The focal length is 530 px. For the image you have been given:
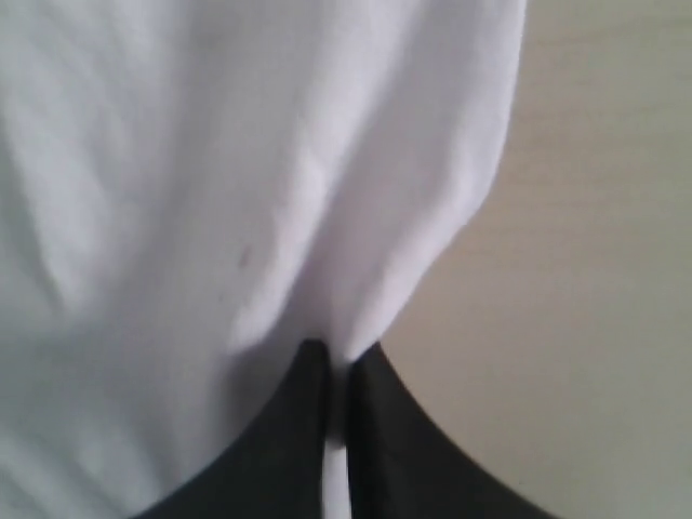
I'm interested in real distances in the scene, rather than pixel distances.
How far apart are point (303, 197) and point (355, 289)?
0.97 inches

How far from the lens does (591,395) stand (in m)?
0.133

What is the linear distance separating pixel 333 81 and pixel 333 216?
0.030 metres

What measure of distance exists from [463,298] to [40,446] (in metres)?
0.123

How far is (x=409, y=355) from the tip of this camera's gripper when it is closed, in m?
0.025

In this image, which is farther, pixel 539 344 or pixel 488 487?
pixel 539 344

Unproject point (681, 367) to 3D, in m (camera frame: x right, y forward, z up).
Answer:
(0.079, 0.126, -0.031)

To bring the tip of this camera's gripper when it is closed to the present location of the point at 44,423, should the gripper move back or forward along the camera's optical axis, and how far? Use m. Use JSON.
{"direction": "forward", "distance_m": 0.028}

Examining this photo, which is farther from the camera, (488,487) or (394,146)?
(394,146)

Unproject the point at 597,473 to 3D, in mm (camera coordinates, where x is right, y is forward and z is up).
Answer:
(67, 141, -62)

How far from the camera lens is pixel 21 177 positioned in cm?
12.4

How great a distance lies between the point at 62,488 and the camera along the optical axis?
15.4 cm

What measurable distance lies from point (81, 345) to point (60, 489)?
48 mm

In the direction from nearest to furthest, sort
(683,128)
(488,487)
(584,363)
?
1. (488,487)
2. (683,128)
3. (584,363)

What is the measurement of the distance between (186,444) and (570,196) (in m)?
0.112

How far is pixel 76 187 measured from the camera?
12.7 cm

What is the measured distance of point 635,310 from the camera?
12.3cm

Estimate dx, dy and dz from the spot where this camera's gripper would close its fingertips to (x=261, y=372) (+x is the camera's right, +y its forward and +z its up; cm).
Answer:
(-2.0, 1.1, -0.1)

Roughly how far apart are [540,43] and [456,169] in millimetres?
29

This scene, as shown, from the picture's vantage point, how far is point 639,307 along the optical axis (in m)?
0.123

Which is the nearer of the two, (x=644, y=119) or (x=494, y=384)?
(x=644, y=119)

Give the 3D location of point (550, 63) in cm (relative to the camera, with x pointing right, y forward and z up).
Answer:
(4.1, 10.6, 3.4)

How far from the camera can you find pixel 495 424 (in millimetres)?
142

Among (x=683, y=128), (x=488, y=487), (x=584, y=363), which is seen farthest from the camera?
(x=584, y=363)

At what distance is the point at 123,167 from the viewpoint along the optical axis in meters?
0.126

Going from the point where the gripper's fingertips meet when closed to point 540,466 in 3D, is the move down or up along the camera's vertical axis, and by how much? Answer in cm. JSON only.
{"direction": "down", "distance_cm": 3.0}

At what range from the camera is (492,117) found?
112 mm
